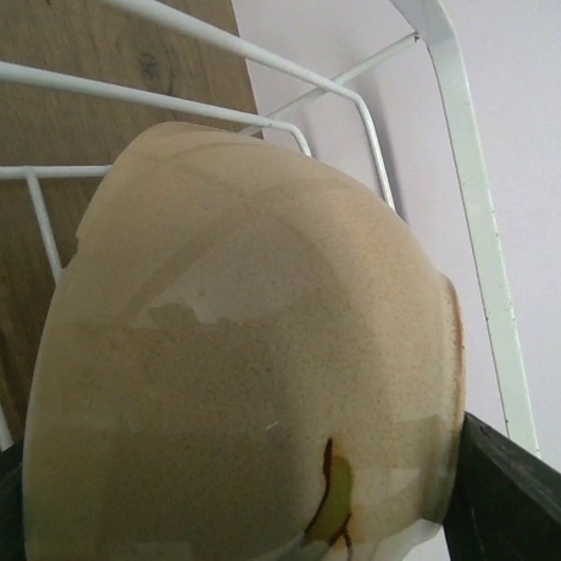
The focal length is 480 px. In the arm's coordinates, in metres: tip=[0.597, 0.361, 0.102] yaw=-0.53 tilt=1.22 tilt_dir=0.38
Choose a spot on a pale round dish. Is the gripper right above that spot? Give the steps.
Pale round dish: pixel (248, 395)
Where the gripper would land: (262, 440)
Error right in the picture ~ -0.027 m
Error up in the picture ~ 0.004 m
Picture right, in the arm's axes = (cos(yaw), sin(yaw)) = (cos(-0.53), sin(-0.53)) = (0.863, -0.506)
Picture up, in the arm's axes = (-sin(yaw), cos(yaw)) = (0.506, 0.863)
Move = error right * picture right + error up * picture up = -0.027 * (0.863, -0.506) + 0.004 * (0.506, 0.863) = (-0.021, 0.017) m
Goal = tip + move = (0.597, 0.361) + (-0.021, 0.017) = (0.576, 0.378) m
Distance to move = sqrt((-0.021)**2 + 0.017**2) = 0.027 m
Lined up (within 0.02 m)? 0.027 >= 0.02, so no
